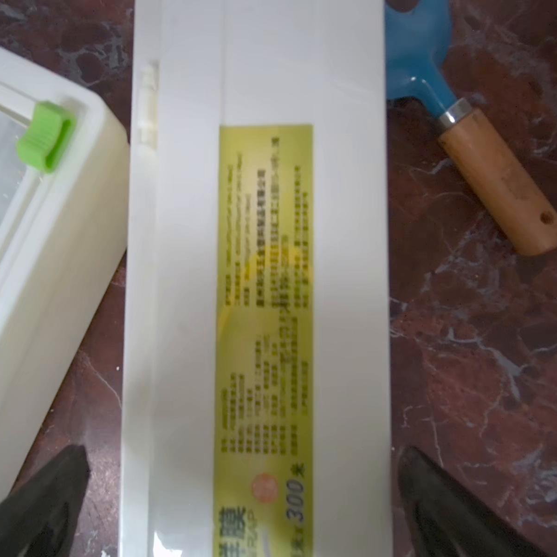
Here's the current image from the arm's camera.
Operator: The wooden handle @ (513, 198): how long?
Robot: around 7.8cm
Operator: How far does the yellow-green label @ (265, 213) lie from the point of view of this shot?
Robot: around 9.9cm
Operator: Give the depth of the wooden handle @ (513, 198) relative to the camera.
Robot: around 16.4cm
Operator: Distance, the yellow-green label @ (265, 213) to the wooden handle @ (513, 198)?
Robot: around 15.2cm
